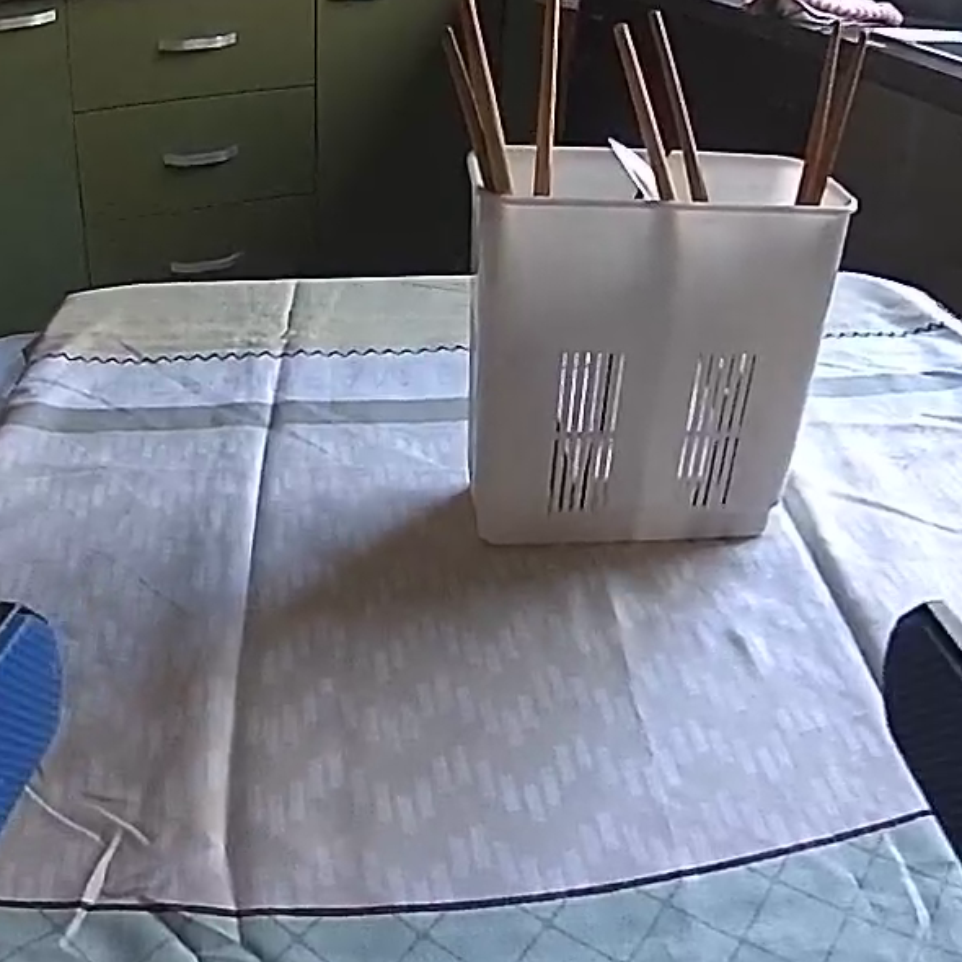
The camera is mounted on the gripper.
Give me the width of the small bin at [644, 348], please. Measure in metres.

0.136 m

